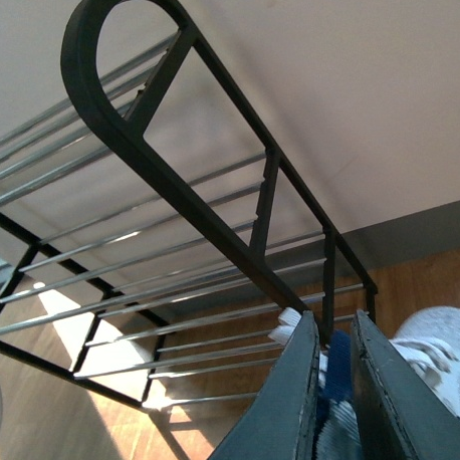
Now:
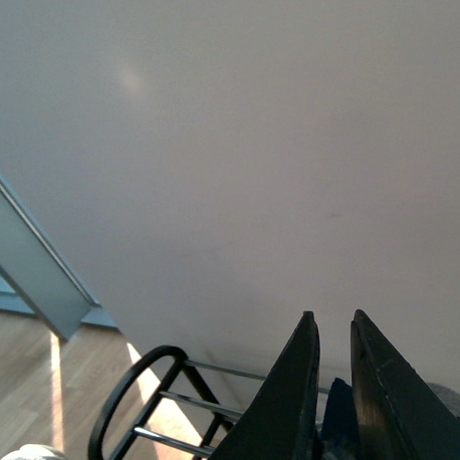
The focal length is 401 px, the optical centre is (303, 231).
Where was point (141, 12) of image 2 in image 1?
out of view
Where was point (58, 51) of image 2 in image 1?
out of view
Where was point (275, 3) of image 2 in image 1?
out of view
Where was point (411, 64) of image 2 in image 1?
out of view
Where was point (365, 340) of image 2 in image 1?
on the gripper
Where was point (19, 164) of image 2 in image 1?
out of view
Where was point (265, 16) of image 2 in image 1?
out of view
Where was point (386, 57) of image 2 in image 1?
out of view
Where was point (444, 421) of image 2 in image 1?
on the gripper
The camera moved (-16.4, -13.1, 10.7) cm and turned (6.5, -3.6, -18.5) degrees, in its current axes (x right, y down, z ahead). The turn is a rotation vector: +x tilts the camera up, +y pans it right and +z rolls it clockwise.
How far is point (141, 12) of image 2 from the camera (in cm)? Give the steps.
In image 1: out of view, so can't triangulate
Estimated depth ≈ 33.2 cm
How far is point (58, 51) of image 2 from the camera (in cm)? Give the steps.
In image 1: out of view, so can't triangulate
Estimated depth ≈ 39.0 cm
